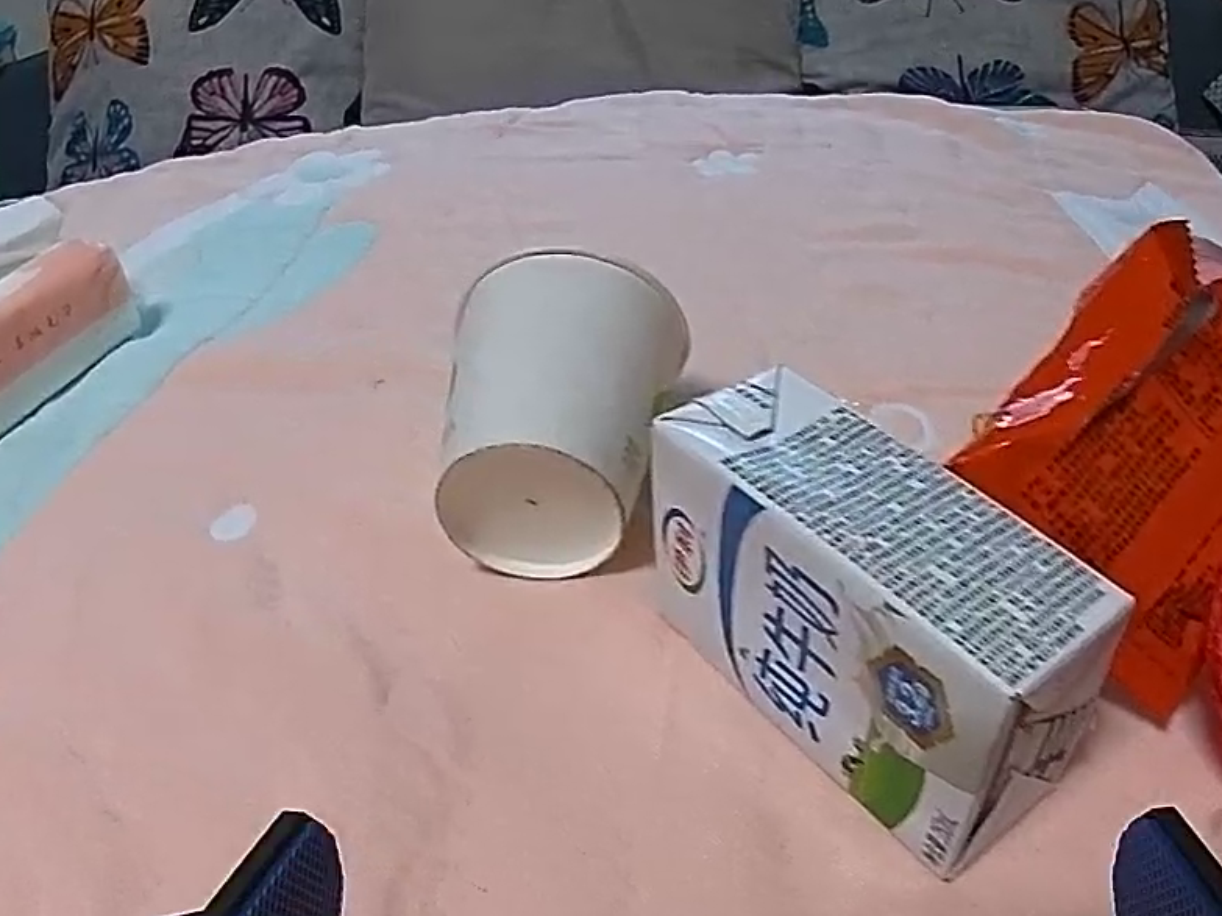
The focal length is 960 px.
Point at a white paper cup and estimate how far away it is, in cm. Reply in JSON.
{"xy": [570, 344], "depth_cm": 26.4}
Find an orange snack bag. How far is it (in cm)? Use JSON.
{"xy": [1160, 428], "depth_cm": 22.0}
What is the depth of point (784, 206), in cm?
47.2
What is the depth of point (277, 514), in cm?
29.8
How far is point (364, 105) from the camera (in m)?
1.142
